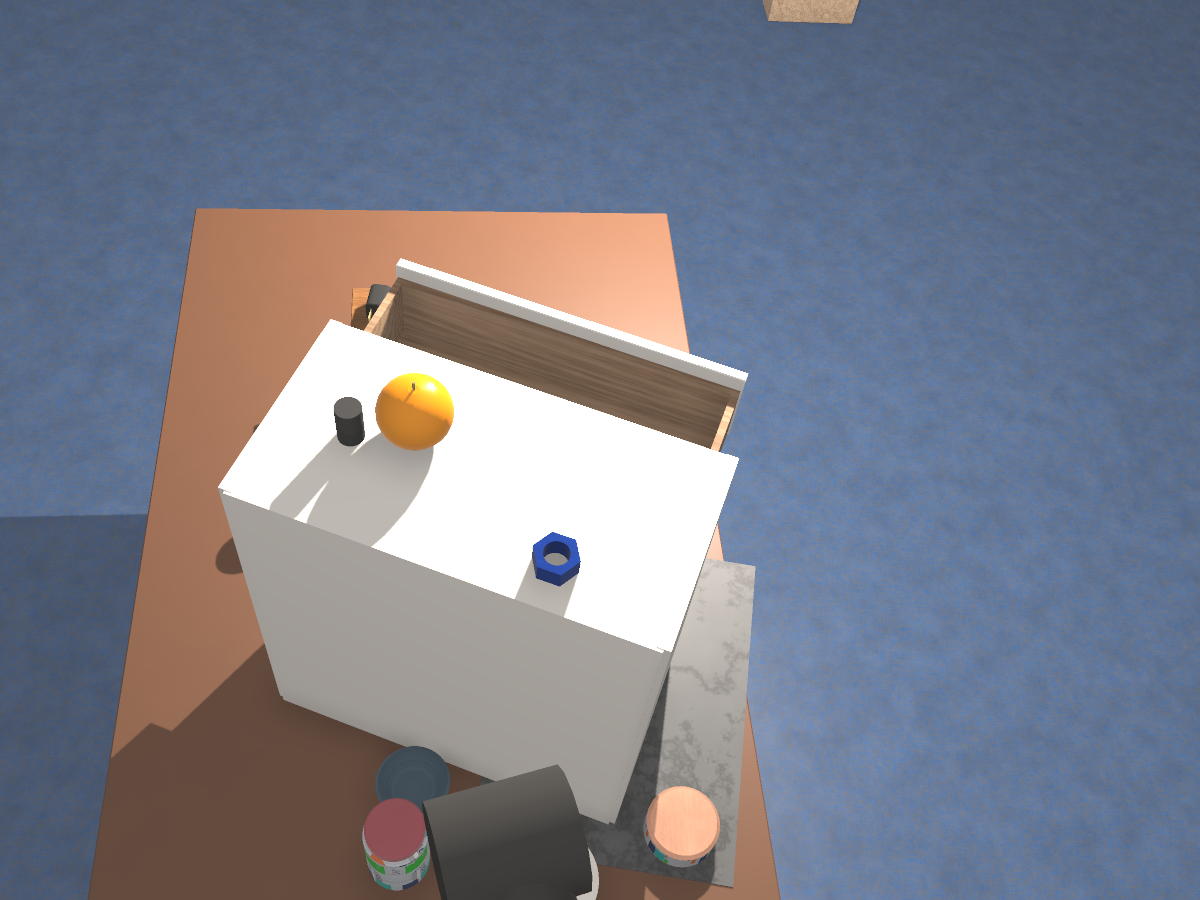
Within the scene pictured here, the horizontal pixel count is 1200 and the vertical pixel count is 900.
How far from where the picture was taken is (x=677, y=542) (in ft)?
3.529

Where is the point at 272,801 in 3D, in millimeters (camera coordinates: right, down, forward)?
(-375, 402, 1359)

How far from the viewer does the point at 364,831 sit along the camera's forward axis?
4.058 ft

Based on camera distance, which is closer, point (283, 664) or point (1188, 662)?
point (283, 664)

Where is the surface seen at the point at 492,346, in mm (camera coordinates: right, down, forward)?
(-117, -113, 1297)

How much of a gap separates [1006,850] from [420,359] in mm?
1742

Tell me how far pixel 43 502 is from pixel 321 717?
144.7cm

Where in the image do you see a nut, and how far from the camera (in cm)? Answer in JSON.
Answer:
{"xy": [560, 547], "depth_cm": 104.8}

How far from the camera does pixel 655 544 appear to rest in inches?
42.21

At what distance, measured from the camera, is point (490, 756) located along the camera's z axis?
1339 millimetres

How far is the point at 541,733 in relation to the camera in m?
1.237

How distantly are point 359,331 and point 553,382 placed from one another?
0.229m

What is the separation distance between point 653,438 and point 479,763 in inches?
18.75

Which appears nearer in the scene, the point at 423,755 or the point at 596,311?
the point at 423,755

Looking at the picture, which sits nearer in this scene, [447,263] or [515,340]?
[515,340]

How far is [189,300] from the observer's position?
69.88 inches

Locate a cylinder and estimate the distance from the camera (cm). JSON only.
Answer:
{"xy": [349, 421], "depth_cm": 107.0}

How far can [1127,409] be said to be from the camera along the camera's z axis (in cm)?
301.6

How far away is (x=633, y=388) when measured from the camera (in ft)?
4.167
